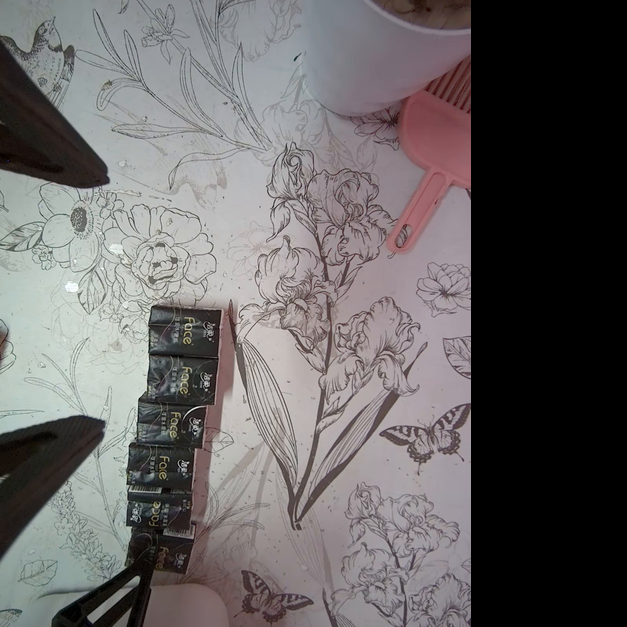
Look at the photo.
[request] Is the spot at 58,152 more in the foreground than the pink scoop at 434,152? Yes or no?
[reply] yes
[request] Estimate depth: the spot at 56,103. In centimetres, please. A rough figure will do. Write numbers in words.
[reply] twenty-three centimetres
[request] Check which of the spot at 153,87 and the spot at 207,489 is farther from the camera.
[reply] the spot at 207,489
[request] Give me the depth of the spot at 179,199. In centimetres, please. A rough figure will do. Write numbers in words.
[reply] twenty-five centimetres
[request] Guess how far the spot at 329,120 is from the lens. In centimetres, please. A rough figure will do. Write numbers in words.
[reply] twenty-four centimetres
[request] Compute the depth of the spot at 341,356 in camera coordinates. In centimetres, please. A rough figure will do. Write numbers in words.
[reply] twenty-seven centimetres
